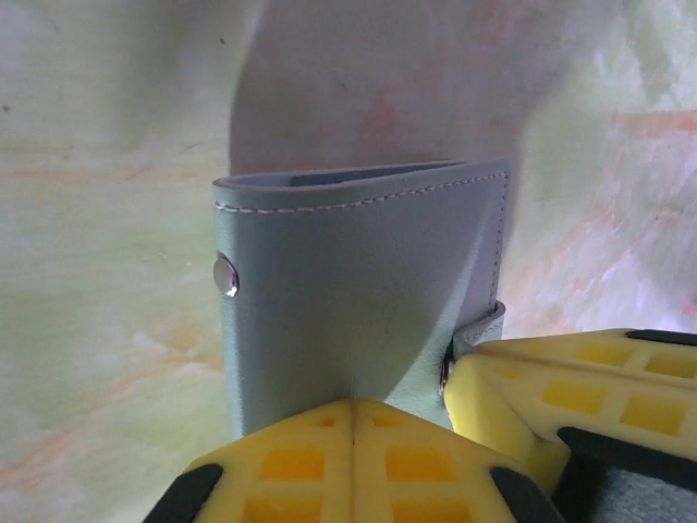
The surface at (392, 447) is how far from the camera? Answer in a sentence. I'd estimate 7.0 cm.
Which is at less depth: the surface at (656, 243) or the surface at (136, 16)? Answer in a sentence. The surface at (136, 16) is closer.
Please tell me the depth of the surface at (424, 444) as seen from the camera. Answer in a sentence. It's roughly 7.1 cm from the lens.
